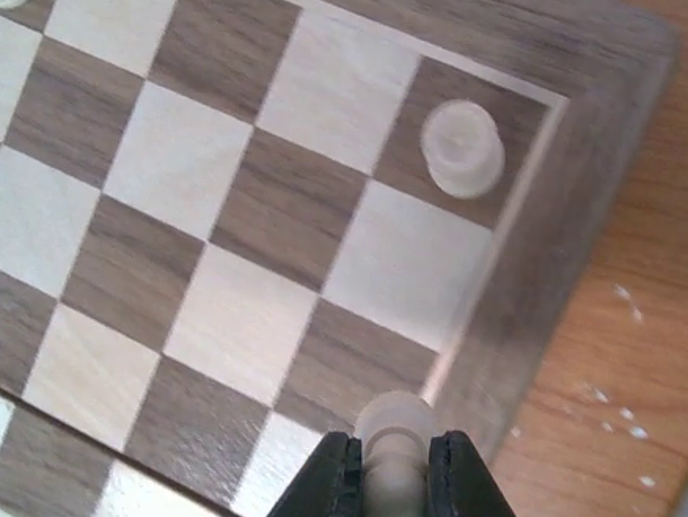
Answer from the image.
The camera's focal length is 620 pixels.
Please determine how far apart point 657,341 and point 186,189 are. (in cm) 12.4
Taking depth into account, what's the distance between point 131,315 and point 291,250? (in cm) 4.4
Let me know the depth of point 11,421. (in cm) 16.5
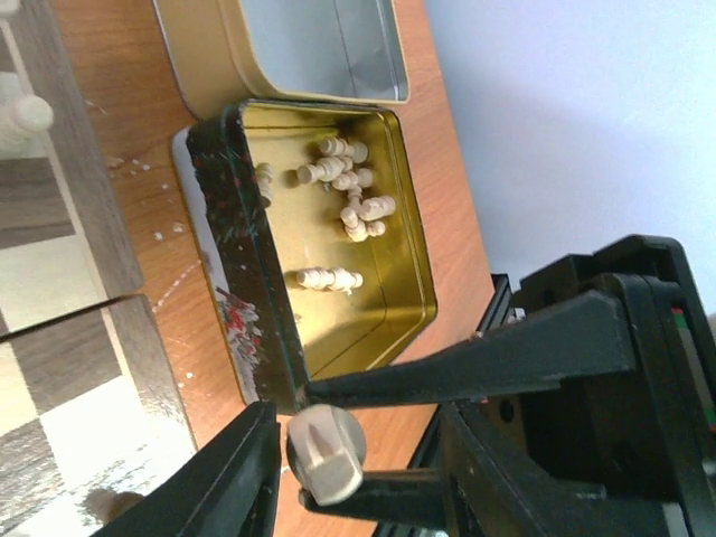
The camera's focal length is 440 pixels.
Please determine how far apart point 162,46 and point 609,460 are. (in cm) 26.8
Taking depth into account, what's the distance between point 661,417 and point 660,305? (in cm) 2.8
Let me know the depth of point 474,97. (in cm) 63.8
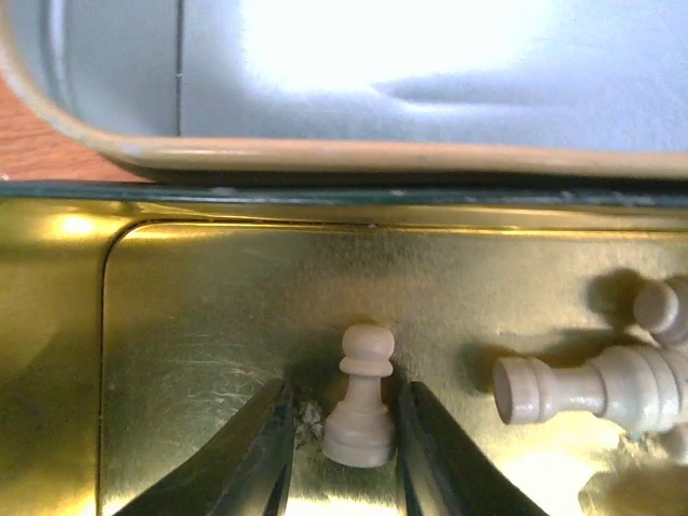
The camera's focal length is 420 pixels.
Please determine how far apart point 466,288 and point 463,84 are. (in cm) 4.8
Taking depth into account, what's the distance between point 570,346 and point 626,304? (in cm) 1.6
Let me know the depth of point 570,346. (in cm) 9.7
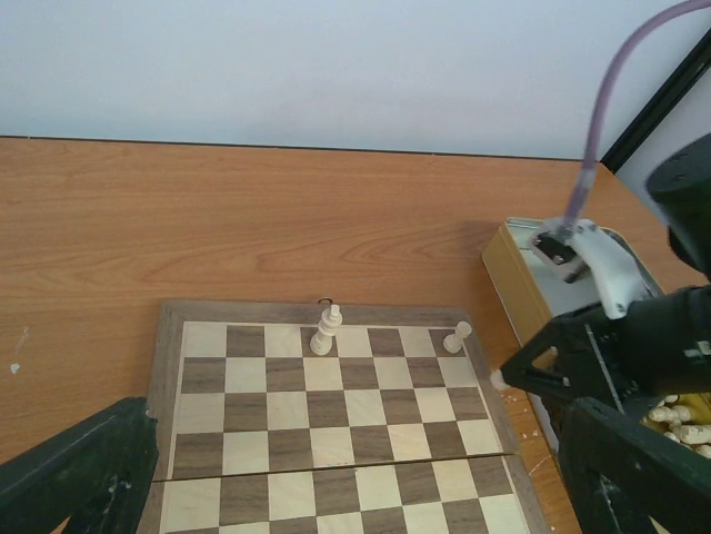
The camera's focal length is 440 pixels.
Please determine how far apart point 390,55 and point 412,36 are. (in cm) 3.6
Taking depth into account, what's the distance between point 467,108 and point 222,68? (in cm) 37.0
Let me know the depth of point 328,470. (in cm) 30.4
